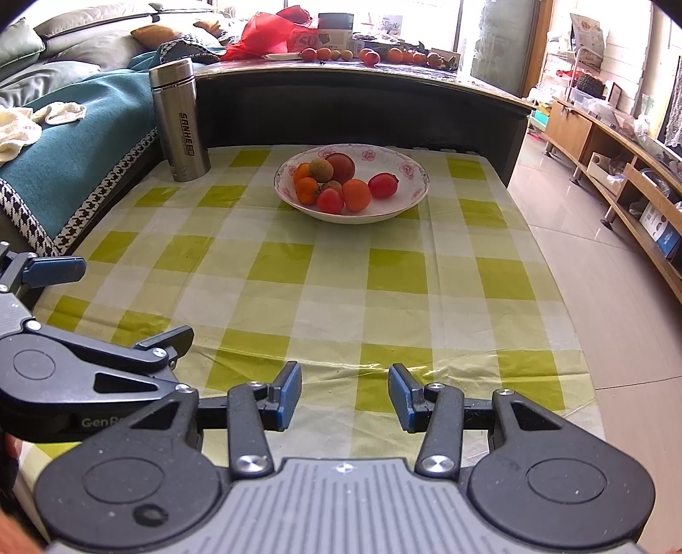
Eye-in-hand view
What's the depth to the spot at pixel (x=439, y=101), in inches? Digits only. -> 16.0
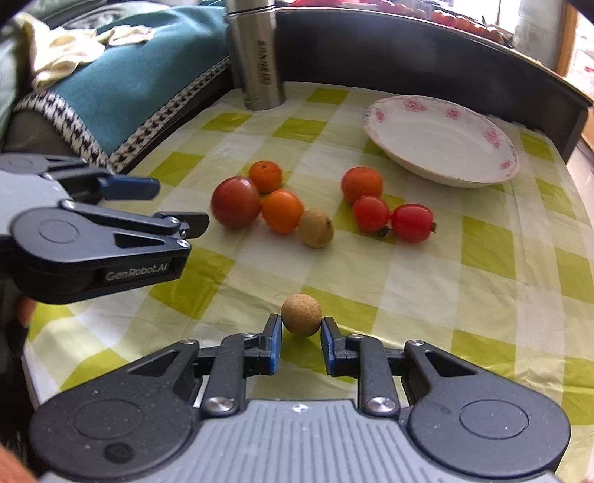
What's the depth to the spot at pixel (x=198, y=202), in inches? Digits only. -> 9.9
